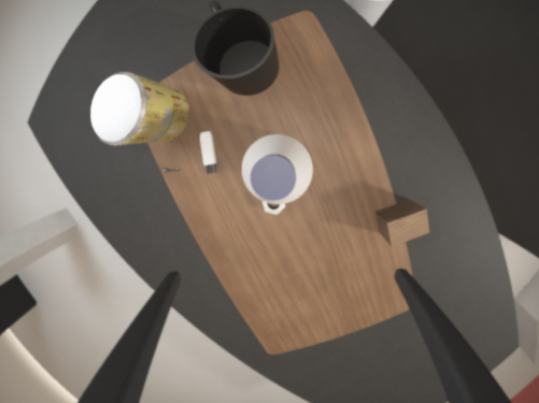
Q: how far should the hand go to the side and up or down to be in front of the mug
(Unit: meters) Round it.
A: 0.05 metres left, 0.13 metres up
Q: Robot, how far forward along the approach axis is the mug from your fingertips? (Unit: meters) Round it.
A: 0.25 metres
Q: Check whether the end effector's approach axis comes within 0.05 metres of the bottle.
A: Yes
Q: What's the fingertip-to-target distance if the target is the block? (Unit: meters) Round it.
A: 0.22 metres
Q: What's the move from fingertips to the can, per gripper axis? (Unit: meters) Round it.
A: 0.13 metres left, 0.06 metres up, 0.13 metres forward
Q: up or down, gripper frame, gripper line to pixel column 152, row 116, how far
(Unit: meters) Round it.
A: 0.06 metres up
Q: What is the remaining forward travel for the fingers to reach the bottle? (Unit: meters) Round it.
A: 0.08 metres
